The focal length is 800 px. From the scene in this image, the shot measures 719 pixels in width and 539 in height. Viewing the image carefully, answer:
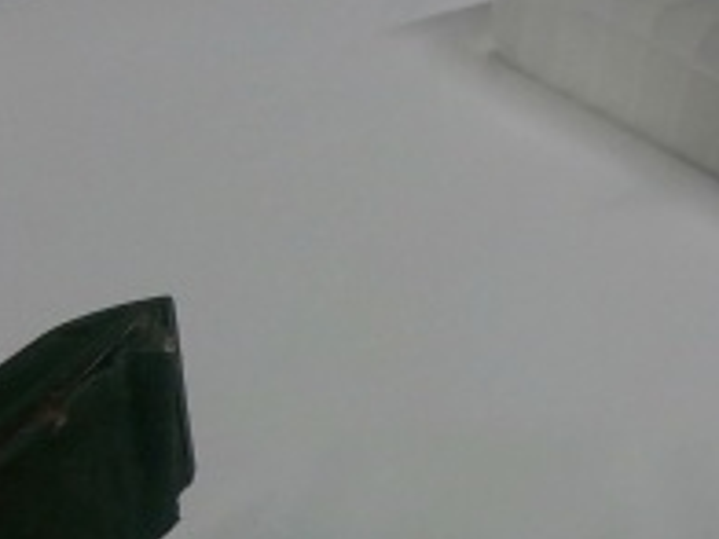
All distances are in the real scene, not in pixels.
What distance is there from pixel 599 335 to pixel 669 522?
0.260 ft

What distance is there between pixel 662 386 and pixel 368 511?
0.112 meters

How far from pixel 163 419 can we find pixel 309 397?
0.553 ft

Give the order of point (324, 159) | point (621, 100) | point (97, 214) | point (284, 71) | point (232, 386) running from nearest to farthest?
point (232, 386) < point (97, 214) < point (324, 159) < point (621, 100) < point (284, 71)

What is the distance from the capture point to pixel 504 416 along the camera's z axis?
25.0 centimetres

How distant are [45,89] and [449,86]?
18.9cm

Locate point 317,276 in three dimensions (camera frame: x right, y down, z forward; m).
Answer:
(-0.014, 0.003, 0.299)

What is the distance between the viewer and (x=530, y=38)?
1.386 feet

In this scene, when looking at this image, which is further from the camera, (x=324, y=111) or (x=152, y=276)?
(x=324, y=111)

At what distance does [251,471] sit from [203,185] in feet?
0.474

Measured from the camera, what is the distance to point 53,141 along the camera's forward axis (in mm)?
357

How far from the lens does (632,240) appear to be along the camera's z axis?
1.072 feet

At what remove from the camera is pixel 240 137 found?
1.212 feet

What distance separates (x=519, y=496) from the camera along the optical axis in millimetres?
226

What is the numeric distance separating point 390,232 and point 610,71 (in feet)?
0.512

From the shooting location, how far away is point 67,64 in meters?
0.410

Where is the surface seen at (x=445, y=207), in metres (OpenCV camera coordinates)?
(0.037, -0.026, 0.338)

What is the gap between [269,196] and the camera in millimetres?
336

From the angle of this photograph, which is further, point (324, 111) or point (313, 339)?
point (324, 111)

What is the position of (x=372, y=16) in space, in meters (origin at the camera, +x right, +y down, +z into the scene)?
(0.009, -0.149, 0.483)

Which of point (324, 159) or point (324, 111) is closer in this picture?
point (324, 159)

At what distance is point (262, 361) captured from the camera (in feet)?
0.868

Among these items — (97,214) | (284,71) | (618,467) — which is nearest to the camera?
(618,467)
